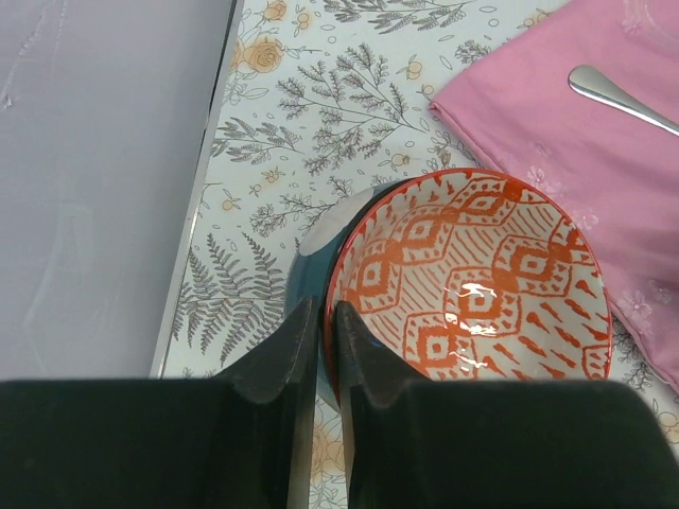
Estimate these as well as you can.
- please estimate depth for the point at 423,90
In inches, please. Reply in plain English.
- The point at 423,90 is at a depth of 11.6in.
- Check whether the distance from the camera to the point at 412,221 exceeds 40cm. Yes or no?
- No
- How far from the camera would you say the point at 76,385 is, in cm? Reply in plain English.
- The camera is separated from the point at 76,385 by 3.3cm.
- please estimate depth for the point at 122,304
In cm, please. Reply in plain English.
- The range from the camera to the point at 122,304 is 31.9cm.
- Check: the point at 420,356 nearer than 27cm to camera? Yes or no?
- Yes
